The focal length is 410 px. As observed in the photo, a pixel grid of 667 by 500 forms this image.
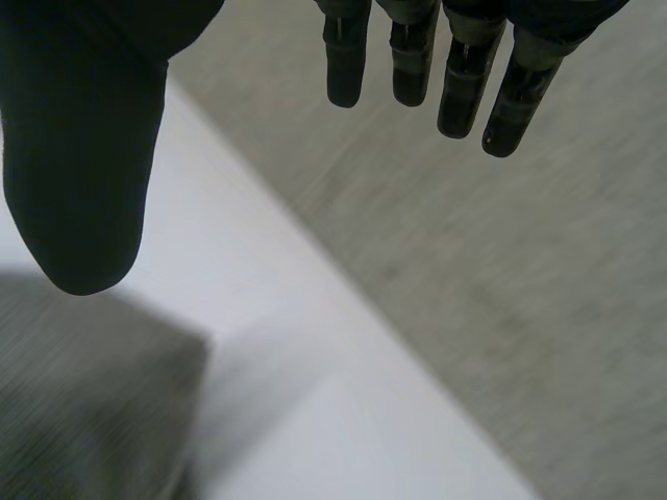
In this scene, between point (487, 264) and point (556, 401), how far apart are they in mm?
231

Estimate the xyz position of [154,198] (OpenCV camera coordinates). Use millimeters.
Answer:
(-240, -66, 562)

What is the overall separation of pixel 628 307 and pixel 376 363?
35.6 centimetres

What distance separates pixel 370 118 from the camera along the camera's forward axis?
0.679m

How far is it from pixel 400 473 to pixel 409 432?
0.215 ft

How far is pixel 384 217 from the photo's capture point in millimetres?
691

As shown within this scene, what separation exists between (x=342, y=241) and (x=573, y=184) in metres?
0.364

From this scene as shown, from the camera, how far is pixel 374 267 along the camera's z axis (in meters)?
0.710

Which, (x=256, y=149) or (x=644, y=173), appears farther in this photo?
(x=256, y=149)

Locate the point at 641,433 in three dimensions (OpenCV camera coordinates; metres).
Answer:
(0.438, 0.264, 0.572)

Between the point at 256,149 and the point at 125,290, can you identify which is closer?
the point at 125,290

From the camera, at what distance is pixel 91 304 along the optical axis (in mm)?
408

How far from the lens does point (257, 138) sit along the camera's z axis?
774mm

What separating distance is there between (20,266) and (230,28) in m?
0.580

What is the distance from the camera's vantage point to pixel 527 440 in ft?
2.093

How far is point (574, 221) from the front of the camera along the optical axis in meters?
0.573

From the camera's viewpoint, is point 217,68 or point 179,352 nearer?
point 179,352

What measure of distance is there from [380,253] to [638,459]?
47.2 centimetres

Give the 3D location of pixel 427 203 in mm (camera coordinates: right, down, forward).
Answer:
(157, -69, 658)

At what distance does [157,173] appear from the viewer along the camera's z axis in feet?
1.989

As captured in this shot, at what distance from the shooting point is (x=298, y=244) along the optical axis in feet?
2.312
